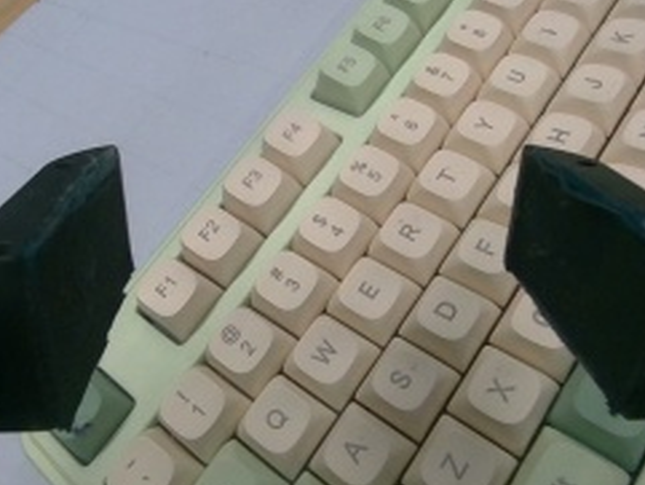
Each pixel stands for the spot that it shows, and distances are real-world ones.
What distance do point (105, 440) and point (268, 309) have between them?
53mm

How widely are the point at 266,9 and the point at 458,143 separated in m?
0.150

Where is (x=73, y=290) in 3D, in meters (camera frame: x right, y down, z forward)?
(-0.036, 0.007, 0.083)

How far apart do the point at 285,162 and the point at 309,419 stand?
72mm

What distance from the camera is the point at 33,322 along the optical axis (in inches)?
2.85

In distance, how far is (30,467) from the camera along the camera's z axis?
0.595ft

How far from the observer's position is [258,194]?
162mm

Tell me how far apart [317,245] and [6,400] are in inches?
3.48

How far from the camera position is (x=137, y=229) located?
0.220m

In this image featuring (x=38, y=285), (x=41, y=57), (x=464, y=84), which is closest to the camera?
(x=38, y=285)

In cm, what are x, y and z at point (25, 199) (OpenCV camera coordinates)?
(-4.4, -0.6, 8.3)

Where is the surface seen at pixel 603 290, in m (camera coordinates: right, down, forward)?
(0.041, 0.007, 0.087)

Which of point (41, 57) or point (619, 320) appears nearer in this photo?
point (619, 320)

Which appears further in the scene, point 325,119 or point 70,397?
point 325,119

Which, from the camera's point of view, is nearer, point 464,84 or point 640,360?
point 640,360

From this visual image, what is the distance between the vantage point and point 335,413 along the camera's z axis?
0.452ft

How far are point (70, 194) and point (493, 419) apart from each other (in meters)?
0.093

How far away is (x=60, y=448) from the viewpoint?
5.84 inches

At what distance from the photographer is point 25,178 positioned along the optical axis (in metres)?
0.255

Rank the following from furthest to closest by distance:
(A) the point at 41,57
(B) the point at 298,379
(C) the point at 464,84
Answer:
(A) the point at 41,57 → (C) the point at 464,84 → (B) the point at 298,379

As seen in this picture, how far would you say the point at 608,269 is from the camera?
8.5 cm

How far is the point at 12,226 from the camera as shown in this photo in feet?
0.249

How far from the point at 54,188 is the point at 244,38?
0.636 feet
